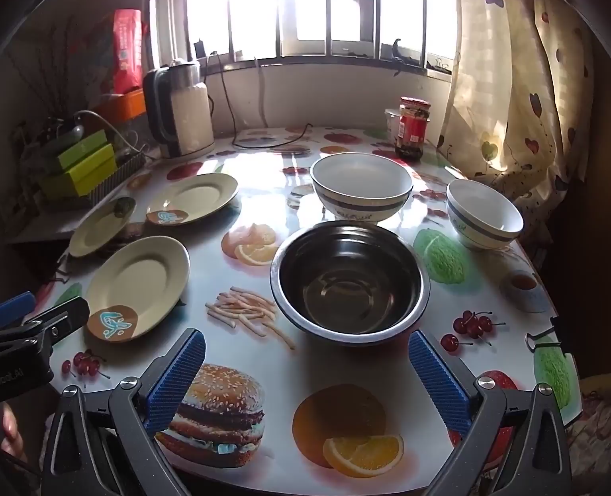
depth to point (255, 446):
0.121 meters
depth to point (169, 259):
0.245 meters
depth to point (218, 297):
0.217 meters
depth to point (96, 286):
0.211 meters
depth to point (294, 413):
0.141 meters
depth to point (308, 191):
0.358 meters
